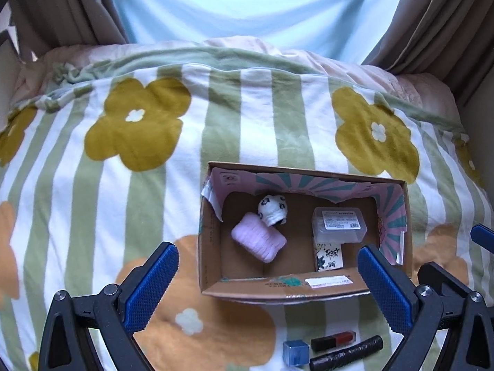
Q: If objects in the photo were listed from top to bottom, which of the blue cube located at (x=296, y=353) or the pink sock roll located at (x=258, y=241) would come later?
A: The blue cube.
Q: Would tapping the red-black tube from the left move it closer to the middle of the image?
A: No.
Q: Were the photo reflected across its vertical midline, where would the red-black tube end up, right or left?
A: Left.
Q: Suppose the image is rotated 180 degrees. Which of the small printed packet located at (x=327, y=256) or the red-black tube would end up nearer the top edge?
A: The red-black tube.
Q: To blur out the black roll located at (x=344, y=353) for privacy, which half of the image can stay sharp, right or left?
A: Left.
